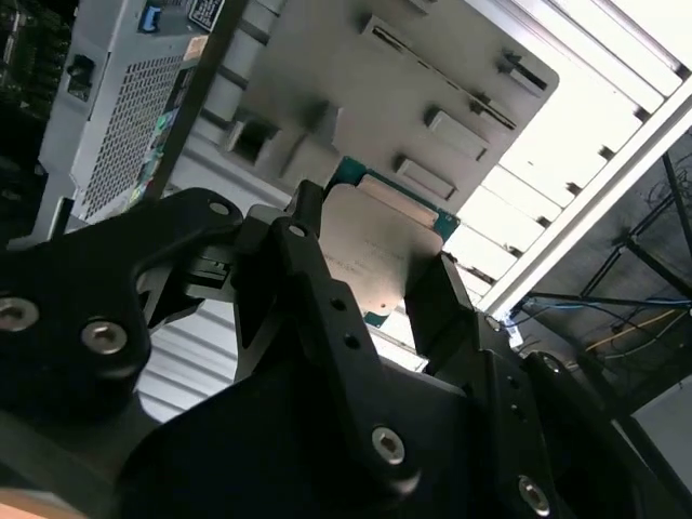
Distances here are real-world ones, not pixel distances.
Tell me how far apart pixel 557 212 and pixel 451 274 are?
1.060ft

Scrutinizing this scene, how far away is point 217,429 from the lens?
61 mm

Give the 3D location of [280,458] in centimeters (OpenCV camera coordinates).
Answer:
(-0.9, 2.9, 6.2)

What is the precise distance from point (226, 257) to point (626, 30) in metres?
0.386

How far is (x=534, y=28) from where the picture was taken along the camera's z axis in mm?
333

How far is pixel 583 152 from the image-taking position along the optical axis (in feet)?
1.250

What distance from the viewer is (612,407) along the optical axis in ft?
4.348

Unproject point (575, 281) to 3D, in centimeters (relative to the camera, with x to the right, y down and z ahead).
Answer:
(76.2, 8.0, 140.0)

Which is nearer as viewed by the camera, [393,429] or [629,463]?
[393,429]

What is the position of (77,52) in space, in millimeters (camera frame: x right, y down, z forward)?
(-121, -93, 192)

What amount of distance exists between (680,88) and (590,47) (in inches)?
3.46

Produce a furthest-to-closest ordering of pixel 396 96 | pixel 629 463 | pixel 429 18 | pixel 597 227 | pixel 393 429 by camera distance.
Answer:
pixel 597 227, pixel 396 96, pixel 429 18, pixel 629 463, pixel 393 429

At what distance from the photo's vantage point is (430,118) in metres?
0.359

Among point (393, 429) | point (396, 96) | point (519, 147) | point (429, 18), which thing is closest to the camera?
point (393, 429)

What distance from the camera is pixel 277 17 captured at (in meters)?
0.331

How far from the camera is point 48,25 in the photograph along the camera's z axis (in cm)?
31.9

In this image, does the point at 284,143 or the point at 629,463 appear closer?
the point at 629,463

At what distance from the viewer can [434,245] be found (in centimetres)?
14.2

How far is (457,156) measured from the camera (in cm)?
37.3

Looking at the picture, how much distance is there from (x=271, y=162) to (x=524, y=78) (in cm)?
21.5

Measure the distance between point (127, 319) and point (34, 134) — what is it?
15.27 inches

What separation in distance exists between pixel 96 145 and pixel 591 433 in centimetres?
25.3

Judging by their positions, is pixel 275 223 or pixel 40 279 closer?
pixel 40 279
